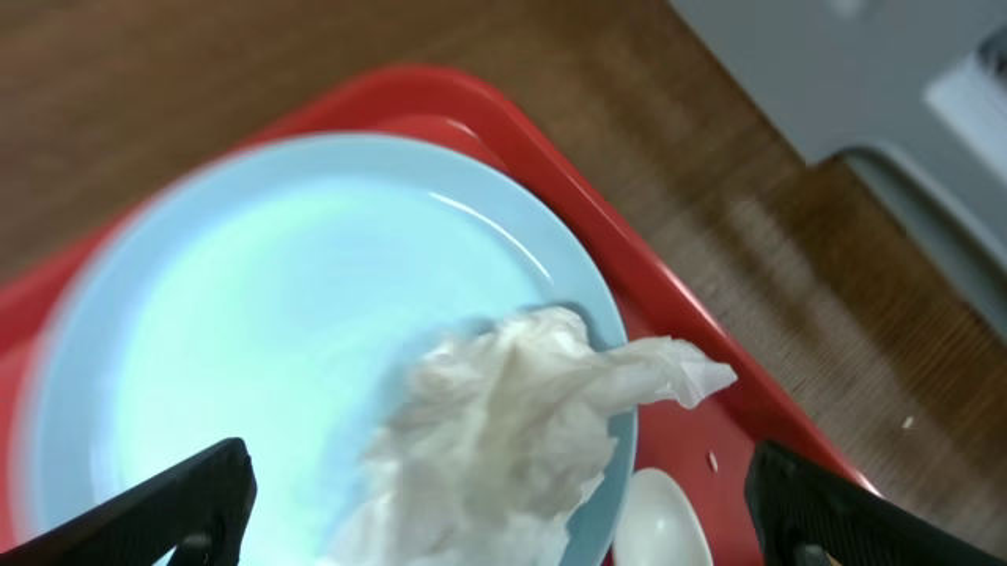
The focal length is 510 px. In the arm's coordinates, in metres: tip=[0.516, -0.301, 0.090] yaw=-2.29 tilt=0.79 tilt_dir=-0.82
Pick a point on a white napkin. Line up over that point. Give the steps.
White napkin: at (488, 456)
Going straight down, the gripper lands at: (481, 462)
Offset right in the image: about 0.003 m
Offset up in the image: about 0.001 m
Image right, in the arm's axes = (cos(yaw), sin(yaw)) = (cos(-2.29), sin(-2.29)) = (-0.659, -0.752)
Image up, in the arm's axes = (-sin(yaw), cos(yaw)) = (0.752, -0.659)
Move = offset right * image right + offset up * image up = 0.003 * (-0.659, -0.752) + 0.001 * (0.752, -0.659) = (-0.001, -0.003) m
New position = tip + move = (0.516, -0.301) + (-0.001, -0.003) = (0.515, -0.304) m
Length of the move = sqrt((-0.001)^2 + (-0.003)^2) = 0.003 m
Lined up to begin with (within 0.02 m)? 0.003 < 0.02, so yes
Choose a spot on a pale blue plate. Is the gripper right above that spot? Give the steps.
Pale blue plate: at (343, 246)
Going straight down, the gripper lands at: (481, 462)
Offset right in the image: about -0.050 m
Offset up in the image: about 0.074 m
Image right, in the arm's axes = (cos(yaw), sin(yaw)) = (cos(-2.29), sin(-2.29)) = (-0.659, -0.752)
Image up, in the arm's axes = (-sin(yaw), cos(yaw)) = (0.752, -0.659)
Move = offset right * image right + offset up * image up = -0.050 * (-0.659, -0.752) + 0.074 * (0.752, -0.659) = (0.089, -0.011) m
New position = tip + move = (0.516, -0.301) + (0.089, -0.011) = (0.605, -0.312) m
Length of the move = sqrt(0.089^2 + (-0.011)^2) = 0.090 m
Lined up (within 0.02 m)? 0.090 >= 0.02, so no
